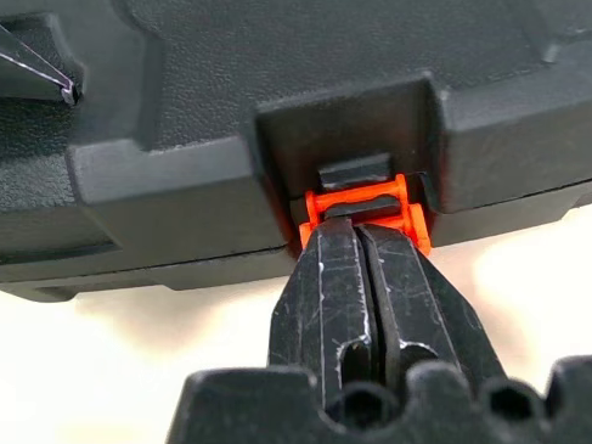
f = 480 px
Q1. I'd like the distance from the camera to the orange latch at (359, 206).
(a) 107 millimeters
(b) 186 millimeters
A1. (a)

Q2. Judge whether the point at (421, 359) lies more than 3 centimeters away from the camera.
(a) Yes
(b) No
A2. (a)

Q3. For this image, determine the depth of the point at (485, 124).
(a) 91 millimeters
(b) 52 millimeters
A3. (a)

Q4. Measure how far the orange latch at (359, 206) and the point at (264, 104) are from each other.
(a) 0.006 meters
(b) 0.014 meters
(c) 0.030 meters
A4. (c)

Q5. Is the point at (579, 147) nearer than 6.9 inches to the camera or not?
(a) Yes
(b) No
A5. (a)

